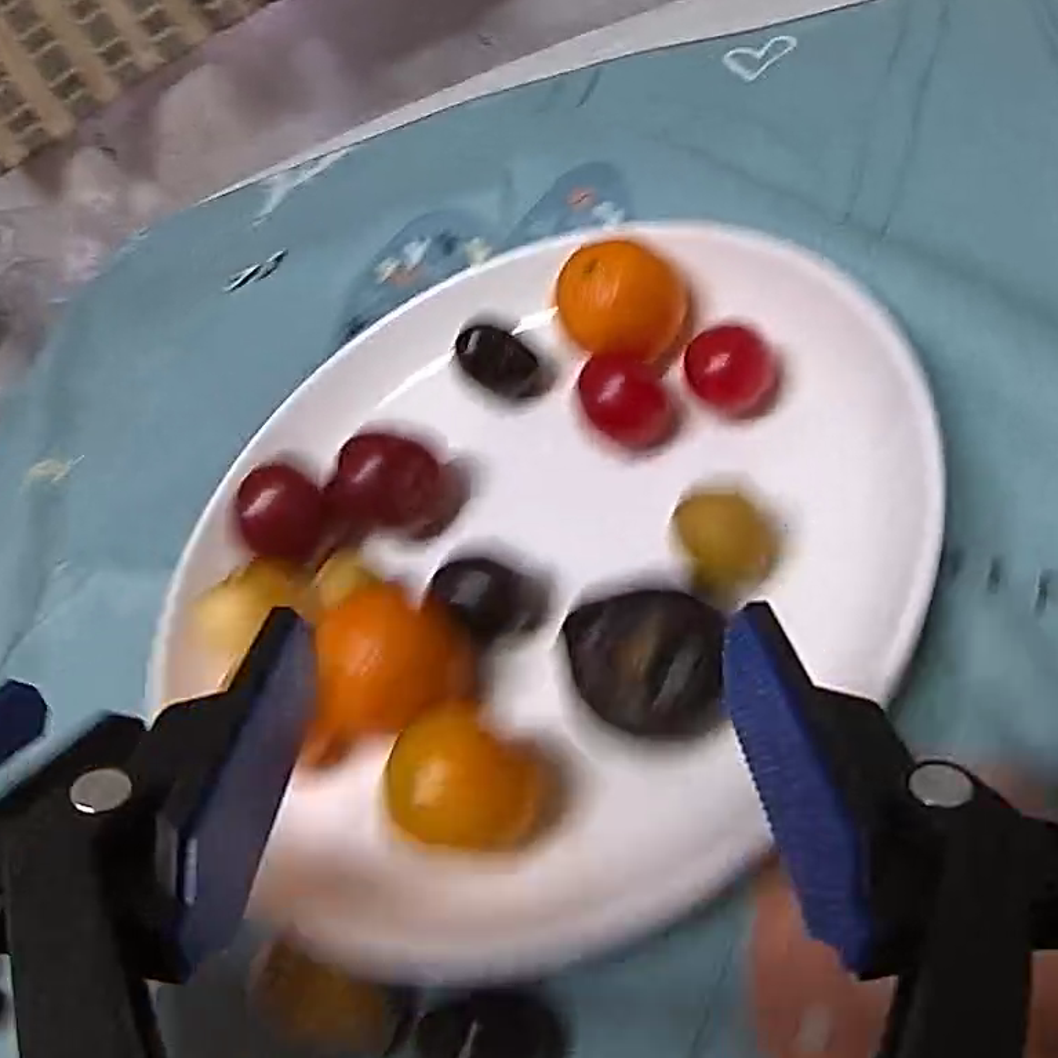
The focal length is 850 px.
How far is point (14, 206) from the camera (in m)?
1.289
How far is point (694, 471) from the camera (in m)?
0.252
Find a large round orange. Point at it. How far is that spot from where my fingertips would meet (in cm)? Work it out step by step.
Where the fingertips would meet: at (532, 640), depth ≈ 12.9 cm
Large round orange: at (617, 294), depth ≈ 27.2 cm
Ahead = object depth − fingertip depth = 27.2 − 12.9 = 14.3 cm
Right of the fingertips ≈ 2.9 cm
Down from the fingertips ≈ -7.3 cm
Total distance = √(ahead² + right² + down²) = √(14.3² + 2.9² + (-7.3)²) = 16.3 cm
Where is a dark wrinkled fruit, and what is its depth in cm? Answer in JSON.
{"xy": [647, 649], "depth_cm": 19.1}
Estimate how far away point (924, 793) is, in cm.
7.4
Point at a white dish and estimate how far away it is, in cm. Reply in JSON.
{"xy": [655, 829], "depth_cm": 17.9}
